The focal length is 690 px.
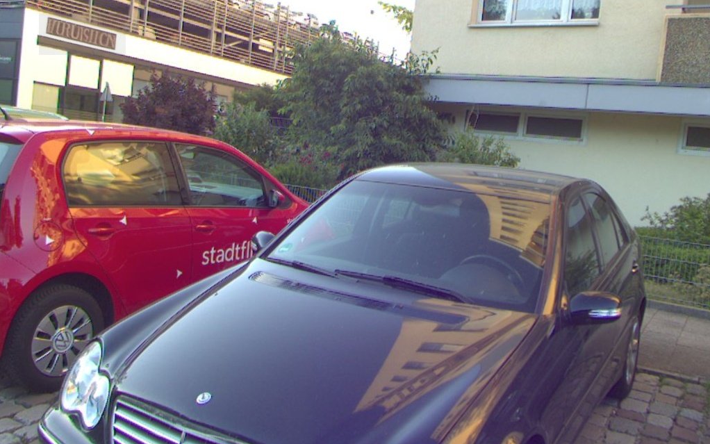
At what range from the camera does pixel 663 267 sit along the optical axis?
874 cm

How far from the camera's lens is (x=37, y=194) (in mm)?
3761

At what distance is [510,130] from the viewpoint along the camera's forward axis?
13101 mm

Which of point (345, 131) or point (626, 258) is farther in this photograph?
point (345, 131)

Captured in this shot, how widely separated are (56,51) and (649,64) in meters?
24.9

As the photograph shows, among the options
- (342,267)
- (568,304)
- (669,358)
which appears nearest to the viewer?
(568,304)

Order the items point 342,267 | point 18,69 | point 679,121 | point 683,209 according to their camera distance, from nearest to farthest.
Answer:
point 342,267
point 683,209
point 679,121
point 18,69

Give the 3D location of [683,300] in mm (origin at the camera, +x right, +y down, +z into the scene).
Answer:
(3689, 837, 7785)

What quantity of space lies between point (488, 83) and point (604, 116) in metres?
2.09

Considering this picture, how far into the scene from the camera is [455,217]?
3450 millimetres

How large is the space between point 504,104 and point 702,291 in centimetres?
529

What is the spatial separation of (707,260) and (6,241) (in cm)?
783

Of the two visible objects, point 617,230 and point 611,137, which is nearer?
point 617,230

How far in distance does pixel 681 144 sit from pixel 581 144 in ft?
5.28

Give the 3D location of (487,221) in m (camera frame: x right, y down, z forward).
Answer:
(0.98, -0.01, 5.08)

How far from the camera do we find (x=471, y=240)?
5.06 metres

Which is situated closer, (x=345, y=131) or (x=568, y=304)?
(x=568, y=304)

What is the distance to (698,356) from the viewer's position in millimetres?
5731

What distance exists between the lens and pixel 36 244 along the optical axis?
3737 millimetres

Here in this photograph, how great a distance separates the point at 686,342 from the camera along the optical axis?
6.17 meters

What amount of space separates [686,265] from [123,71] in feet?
93.1

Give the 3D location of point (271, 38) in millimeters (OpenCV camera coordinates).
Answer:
(-4935, -10537, 40367)

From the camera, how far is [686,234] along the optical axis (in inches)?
363
